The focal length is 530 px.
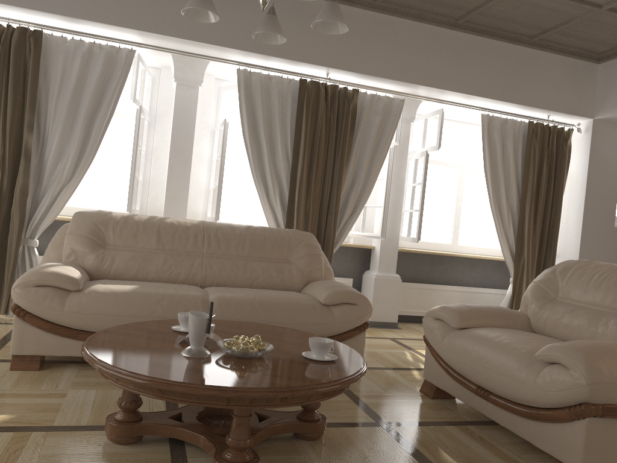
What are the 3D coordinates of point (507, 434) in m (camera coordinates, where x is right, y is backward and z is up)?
(0.99, -2.65, -1.01)

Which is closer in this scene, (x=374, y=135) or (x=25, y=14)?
(x=25, y=14)

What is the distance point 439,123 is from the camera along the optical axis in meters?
5.28

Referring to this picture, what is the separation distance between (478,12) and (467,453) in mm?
3641

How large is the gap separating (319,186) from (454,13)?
6.23 ft

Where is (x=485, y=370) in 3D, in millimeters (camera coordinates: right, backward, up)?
(865, -2606, -677)

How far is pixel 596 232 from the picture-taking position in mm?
5455

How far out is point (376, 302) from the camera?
5306 mm

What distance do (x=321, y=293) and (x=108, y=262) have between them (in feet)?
4.57

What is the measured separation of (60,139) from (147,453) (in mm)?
2903

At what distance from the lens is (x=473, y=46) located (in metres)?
4.96

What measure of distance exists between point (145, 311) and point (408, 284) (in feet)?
11.1

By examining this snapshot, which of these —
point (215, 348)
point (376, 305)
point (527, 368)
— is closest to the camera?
point (215, 348)

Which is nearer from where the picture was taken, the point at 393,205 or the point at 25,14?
the point at 25,14

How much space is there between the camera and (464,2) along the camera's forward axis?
174 inches

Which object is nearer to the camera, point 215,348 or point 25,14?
point 215,348

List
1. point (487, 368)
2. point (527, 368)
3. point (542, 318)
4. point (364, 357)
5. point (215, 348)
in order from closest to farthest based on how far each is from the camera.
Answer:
point (215, 348) < point (527, 368) < point (487, 368) < point (542, 318) < point (364, 357)

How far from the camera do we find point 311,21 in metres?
4.50

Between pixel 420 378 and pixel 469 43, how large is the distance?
10.3 feet

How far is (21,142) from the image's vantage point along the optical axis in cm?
407

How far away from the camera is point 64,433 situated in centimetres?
215

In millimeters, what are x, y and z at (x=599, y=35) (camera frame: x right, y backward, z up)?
(2612, -4792, 1759)

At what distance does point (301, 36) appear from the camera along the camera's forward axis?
4484 millimetres
